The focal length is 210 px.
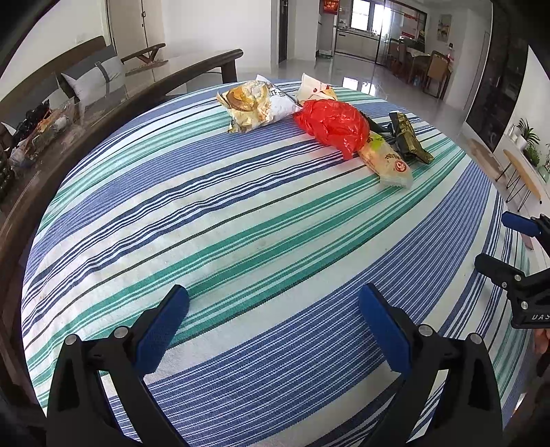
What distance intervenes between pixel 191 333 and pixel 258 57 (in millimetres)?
2633

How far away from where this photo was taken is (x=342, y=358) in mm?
92

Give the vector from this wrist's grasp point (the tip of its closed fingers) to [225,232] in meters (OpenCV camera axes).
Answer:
(-0.032, -0.033, 0.007)

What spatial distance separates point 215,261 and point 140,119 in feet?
1.04

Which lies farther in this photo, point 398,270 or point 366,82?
point 366,82

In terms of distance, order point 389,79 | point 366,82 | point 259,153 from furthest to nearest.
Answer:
point 389,79 → point 366,82 → point 259,153

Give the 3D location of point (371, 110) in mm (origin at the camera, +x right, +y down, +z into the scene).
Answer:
(160, -198, 280)

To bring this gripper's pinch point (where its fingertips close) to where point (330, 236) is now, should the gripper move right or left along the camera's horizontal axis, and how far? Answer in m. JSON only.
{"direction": "right", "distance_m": 0.037}

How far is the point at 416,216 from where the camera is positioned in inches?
5.86

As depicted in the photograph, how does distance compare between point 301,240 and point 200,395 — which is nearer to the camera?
point 200,395

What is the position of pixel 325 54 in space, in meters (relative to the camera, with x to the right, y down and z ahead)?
(0.987, -3.429, 2.928)

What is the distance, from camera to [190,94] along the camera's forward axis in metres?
0.32

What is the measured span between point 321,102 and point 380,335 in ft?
0.64

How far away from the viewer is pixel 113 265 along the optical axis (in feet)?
0.39

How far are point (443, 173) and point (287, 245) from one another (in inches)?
8.86

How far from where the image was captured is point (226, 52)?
52.3 centimetres

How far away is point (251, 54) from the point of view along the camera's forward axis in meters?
1.76

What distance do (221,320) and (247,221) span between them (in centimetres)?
6.8

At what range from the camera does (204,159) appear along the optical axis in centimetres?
18.7

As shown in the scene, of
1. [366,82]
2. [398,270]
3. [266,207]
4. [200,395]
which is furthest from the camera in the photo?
[366,82]

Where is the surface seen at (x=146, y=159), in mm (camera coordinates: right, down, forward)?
(-141, -79, 193)

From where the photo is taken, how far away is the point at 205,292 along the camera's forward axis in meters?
0.11

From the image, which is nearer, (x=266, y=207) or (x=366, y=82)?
(x=266, y=207)

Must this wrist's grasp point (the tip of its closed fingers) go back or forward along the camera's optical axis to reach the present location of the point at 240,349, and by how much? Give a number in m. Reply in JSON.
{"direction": "back", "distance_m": 0.034}

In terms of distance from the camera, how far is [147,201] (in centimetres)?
15.5

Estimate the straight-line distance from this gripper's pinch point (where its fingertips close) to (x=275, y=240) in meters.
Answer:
0.03

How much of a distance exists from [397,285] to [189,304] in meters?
0.13
